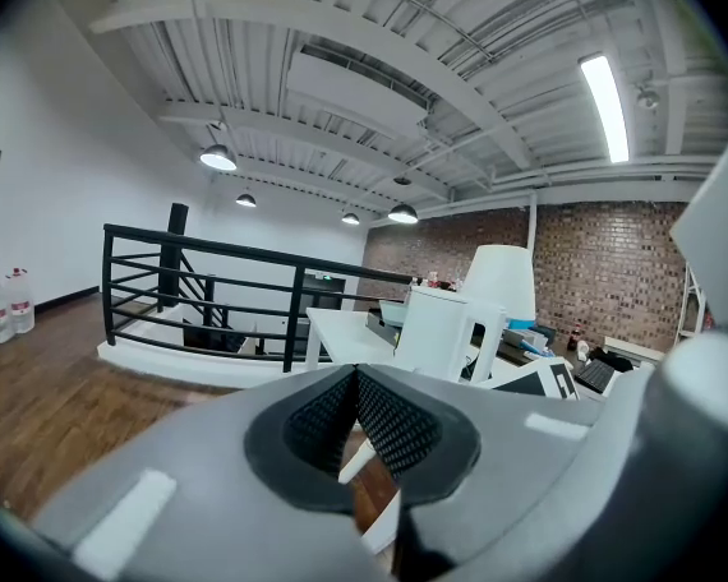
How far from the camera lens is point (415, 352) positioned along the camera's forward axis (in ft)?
1.16

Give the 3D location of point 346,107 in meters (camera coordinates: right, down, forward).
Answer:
(-0.151, -1.921, 1.509)

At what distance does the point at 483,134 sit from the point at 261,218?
5126mm

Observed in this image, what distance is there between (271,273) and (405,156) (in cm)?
395.5

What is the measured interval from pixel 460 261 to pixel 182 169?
5.71 metres

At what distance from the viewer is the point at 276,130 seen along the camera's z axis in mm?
2040

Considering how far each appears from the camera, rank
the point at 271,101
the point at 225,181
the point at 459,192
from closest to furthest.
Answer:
the point at 271,101
the point at 459,192
the point at 225,181

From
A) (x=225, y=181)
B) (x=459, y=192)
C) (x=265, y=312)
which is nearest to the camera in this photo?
(x=265, y=312)

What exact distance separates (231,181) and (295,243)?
8.247 feet

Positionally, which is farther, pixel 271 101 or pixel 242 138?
pixel 242 138

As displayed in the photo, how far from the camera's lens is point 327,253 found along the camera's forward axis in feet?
18.32

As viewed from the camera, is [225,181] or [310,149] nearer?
[310,149]

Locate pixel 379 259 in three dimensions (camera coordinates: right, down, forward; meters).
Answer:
(0.510, -0.986, 6.022)

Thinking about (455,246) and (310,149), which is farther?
(455,246)

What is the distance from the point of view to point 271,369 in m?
1.30

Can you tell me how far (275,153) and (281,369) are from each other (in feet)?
13.25

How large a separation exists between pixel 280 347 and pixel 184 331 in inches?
102.48

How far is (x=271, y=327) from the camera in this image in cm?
476.0

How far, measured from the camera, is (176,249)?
4.917 ft

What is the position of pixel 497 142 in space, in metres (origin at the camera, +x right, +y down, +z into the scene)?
(1.506, -1.584, 1.534)

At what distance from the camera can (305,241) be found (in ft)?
17.12

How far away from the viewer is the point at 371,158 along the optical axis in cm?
271.6

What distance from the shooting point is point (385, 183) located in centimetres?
404.3
